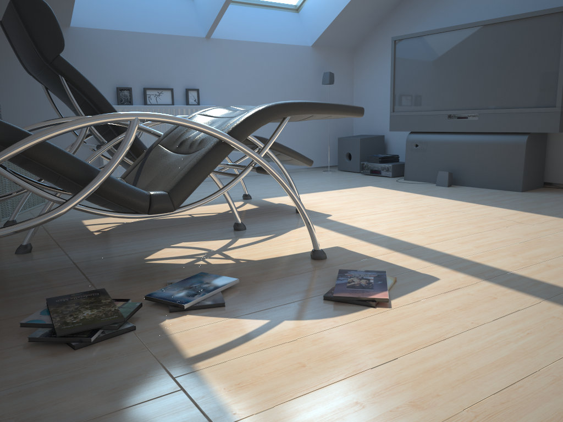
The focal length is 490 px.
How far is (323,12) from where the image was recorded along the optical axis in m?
5.61

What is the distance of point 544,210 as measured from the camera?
3283mm

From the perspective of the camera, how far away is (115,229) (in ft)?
9.69

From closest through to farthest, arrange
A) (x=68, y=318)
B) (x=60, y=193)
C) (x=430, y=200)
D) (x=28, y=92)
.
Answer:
(x=68, y=318) < (x=60, y=193) < (x=430, y=200) < (x=28, y=92)

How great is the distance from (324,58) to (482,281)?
4637 millimetres

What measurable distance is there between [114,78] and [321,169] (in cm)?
272

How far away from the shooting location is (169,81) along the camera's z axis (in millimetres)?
4983

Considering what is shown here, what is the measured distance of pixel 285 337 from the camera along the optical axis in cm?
144

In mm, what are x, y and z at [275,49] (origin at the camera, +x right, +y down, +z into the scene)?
(-66, -1856, 5607)

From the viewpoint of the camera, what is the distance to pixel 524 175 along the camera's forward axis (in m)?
4.08

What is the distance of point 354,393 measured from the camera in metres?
1.14

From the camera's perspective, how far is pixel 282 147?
10.8ft

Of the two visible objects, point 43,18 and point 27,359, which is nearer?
point 27,359

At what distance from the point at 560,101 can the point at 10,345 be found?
4001mm

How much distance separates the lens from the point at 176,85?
16.5 ft

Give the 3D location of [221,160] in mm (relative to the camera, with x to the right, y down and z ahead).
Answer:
(-241, -203, 1951)

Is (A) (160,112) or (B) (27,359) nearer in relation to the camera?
(B) (27,359)

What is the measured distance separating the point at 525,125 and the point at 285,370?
3.61 metres

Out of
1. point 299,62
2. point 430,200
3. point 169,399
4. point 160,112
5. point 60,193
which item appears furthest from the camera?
point 299,62

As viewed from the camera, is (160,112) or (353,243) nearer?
(353,243)

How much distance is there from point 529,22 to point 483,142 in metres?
1.02

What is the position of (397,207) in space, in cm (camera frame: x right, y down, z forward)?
(83, -2, 349)

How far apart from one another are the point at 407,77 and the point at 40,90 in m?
3.47
